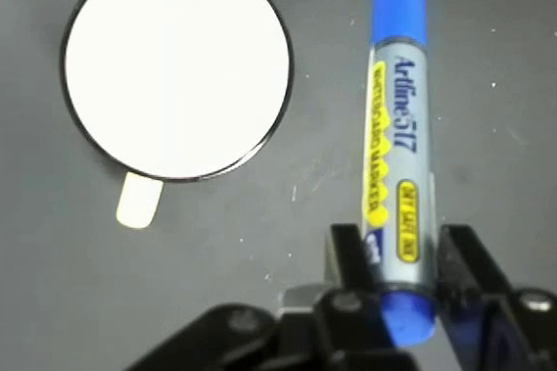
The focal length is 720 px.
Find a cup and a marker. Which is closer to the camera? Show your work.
Cup: pixel (179, 66), depth ≈ 29.2 cm
Marker: pixel (399, 120), depth ≈ 20.0 cm
Comparison: 20.0 < 29.2
Closer to the camera: marker
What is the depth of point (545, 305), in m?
0.126
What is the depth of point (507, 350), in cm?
12.4
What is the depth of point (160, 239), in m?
0.401
